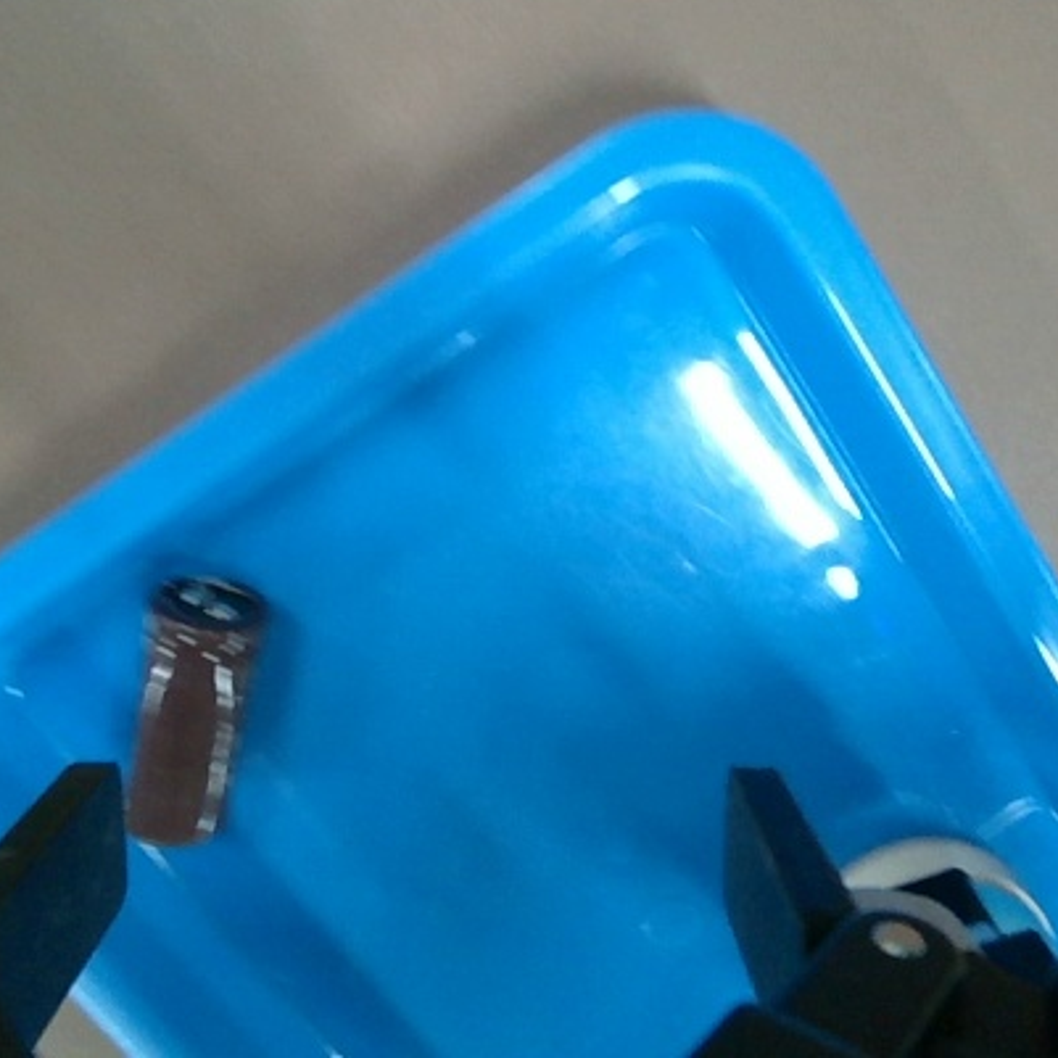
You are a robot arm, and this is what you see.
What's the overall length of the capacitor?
about 67 millimetres
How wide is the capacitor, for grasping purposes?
about 24 millimetres
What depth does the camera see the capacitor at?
about 244 millimetres
